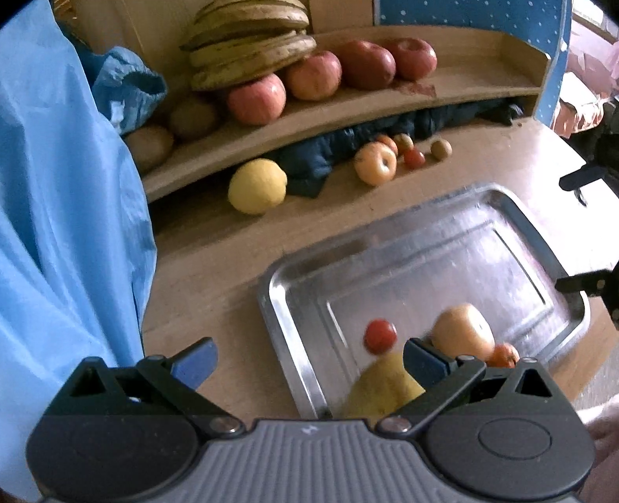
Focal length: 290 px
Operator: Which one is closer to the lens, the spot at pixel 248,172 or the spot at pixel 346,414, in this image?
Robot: The spot at pixel 346,414
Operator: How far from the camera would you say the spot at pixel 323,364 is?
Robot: 221 millimeters
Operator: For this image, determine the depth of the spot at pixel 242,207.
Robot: 294 millimeters
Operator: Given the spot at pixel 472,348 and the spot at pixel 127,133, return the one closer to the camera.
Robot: The spot at pixel 472,348
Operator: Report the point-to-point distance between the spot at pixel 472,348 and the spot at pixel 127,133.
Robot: 377 millimeters
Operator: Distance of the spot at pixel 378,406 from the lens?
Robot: 158 millimeters
